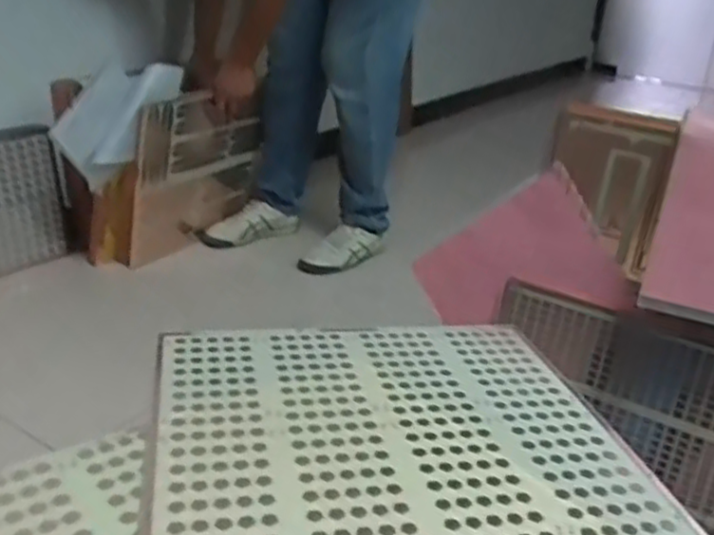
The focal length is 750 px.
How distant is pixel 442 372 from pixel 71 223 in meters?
1.297

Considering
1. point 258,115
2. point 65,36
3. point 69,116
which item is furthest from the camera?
point 258,115

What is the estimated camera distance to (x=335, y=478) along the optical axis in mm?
474

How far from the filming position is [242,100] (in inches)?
66.48

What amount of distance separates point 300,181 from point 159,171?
1.203ft

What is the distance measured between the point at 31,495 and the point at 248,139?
1.409 m

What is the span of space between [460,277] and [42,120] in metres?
1.158

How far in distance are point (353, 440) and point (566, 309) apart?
339mm

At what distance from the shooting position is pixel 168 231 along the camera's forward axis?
67.86 inches

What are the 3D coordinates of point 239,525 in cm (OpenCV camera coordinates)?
(-6.8, 14.9, 43.2)

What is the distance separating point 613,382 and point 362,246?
1.025 m

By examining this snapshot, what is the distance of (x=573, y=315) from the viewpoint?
0.764 meters

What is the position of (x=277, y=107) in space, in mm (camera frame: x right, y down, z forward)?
(-181, -366, 1715)

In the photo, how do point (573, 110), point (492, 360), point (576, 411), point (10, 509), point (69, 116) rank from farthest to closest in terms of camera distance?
point (69, 116) → point (573, 110) → point (492, 360) → point (576, 411) → point (10, 509)

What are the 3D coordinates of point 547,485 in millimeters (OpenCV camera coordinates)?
(123, 141, 484)

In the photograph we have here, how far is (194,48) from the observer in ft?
5.701

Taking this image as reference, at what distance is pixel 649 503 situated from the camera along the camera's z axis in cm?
47.3

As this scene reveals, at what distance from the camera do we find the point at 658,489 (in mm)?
488

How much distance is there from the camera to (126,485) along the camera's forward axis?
0.457m

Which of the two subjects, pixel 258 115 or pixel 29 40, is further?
pixel 258 115

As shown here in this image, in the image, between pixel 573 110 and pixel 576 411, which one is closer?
pixel 576 411

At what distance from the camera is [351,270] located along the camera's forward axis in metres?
1.658

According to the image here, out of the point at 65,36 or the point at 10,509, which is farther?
the point at 65,36
